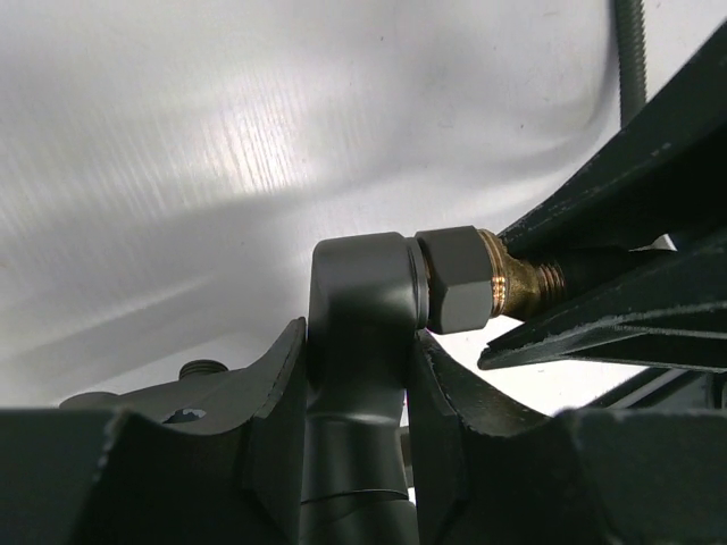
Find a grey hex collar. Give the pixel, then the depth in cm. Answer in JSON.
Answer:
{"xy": [454, 278], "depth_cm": 11.1}

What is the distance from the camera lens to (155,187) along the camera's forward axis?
187 millimetres

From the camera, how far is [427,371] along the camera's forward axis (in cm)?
10.1

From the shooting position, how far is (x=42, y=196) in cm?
17.3

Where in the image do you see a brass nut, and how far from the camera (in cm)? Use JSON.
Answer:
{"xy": [517, 284], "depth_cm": 11.8}

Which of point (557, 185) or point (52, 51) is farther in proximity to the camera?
point (557, 185)

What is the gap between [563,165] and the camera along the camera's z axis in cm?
26.7

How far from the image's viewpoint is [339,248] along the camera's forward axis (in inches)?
4.65

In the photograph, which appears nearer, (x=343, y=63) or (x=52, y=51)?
(x=52, y=51)

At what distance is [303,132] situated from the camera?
204 millimetres

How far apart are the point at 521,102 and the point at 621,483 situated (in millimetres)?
250

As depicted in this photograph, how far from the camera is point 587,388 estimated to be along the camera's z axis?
33.7 centimetres

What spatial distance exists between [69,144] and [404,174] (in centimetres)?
14.7

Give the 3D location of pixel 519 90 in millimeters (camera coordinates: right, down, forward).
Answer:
(85, -103, 242)

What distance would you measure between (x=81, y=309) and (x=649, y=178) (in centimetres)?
20.9

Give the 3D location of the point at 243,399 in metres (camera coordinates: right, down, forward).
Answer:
(-0.023, 0.022, 0.084)

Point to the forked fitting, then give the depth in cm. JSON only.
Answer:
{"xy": [354, 284], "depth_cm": 11.3}

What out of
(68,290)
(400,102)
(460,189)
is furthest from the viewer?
(460,189)

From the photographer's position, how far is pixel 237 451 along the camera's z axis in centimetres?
6.1

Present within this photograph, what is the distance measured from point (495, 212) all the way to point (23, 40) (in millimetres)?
226
